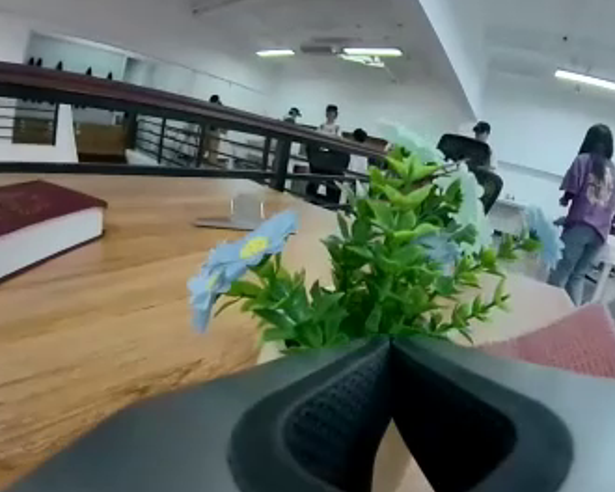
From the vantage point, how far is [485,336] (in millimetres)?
285

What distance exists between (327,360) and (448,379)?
40mm

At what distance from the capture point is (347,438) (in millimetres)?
87

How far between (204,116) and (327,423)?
96.2 centimetres

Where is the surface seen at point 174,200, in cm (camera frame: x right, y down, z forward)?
(-28.0, -8.8, 58.8)

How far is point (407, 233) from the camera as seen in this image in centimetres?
11.5

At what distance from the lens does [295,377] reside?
0.279 ft

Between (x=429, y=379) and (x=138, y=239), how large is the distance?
40.7 cm

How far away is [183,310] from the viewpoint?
0.27 meters

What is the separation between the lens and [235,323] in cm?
26.7

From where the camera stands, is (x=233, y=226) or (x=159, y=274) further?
(x=233, y=226)

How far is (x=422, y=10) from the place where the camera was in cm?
149.9

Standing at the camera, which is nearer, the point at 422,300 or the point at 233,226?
the point at 422,300

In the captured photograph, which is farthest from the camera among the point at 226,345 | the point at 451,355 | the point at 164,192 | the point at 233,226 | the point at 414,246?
the point at 164,192

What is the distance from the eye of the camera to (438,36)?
1.84m

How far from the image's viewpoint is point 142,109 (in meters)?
0.71

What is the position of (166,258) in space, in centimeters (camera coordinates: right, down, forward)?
(-17.5, 1.8, 35.4)

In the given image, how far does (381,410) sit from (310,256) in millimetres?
357

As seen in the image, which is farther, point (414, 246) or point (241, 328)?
point (241, 328)

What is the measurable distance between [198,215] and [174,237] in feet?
0.41

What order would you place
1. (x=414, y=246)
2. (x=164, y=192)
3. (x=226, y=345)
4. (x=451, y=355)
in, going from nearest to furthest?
(x=451, y=355) < (x=414, y=246) < (x=226, y=345) < (x=164, y=192)

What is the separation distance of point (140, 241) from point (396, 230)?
373mm

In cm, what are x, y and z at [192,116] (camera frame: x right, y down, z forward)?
(-37.3, -38.6, 83.2)
